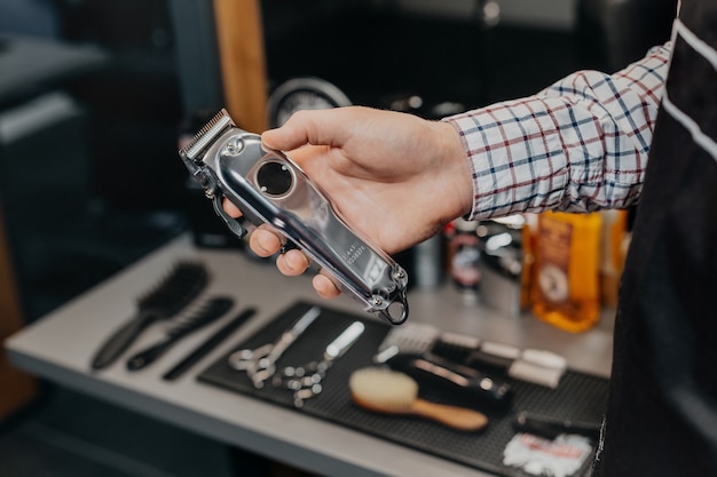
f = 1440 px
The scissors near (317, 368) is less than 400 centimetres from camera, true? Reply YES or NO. YES.
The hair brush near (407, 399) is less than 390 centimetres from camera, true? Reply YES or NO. YES.
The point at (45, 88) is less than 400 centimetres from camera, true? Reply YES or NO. YES.
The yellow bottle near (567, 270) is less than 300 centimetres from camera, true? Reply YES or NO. YES.
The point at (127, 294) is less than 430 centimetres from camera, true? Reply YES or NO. YES.
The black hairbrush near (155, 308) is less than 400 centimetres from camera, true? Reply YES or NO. YES.
